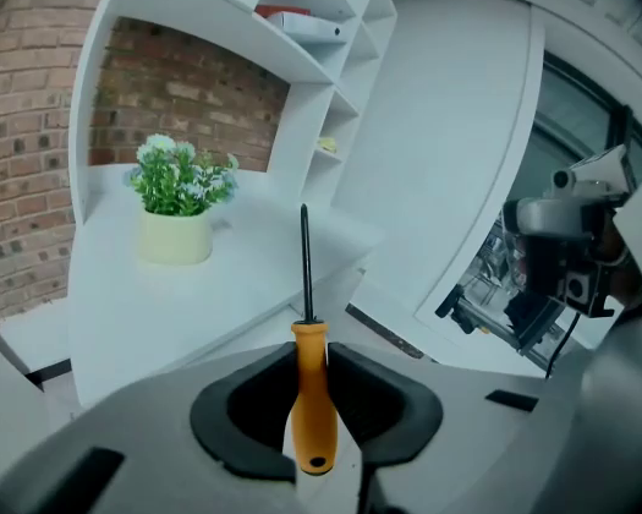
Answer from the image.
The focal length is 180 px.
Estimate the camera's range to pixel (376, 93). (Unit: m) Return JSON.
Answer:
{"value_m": 0.906}
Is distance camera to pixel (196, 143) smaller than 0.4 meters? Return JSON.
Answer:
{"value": false}
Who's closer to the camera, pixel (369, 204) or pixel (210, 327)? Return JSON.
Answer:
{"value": "pixel (210, 327)"}
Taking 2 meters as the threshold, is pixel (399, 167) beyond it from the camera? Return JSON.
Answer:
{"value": false}
